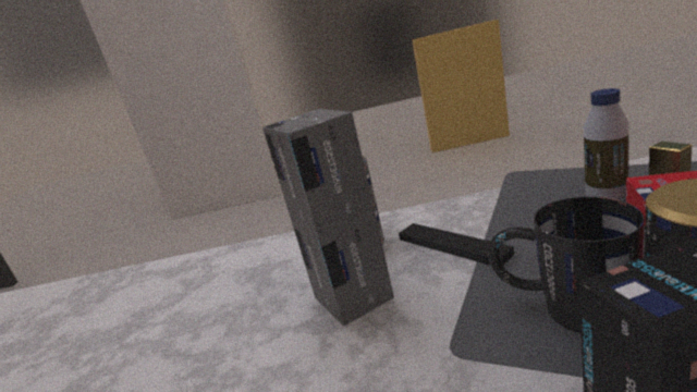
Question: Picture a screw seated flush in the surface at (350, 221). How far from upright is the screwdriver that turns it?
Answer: ~90 deg.

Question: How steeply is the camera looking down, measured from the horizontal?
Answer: ~21 deg.

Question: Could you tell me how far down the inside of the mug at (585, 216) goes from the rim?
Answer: ~8.3 centimetres.

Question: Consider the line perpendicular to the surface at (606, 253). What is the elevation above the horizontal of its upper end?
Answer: ~0 deg.

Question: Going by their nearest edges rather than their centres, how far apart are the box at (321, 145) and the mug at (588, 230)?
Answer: ~10.0 centimetres.

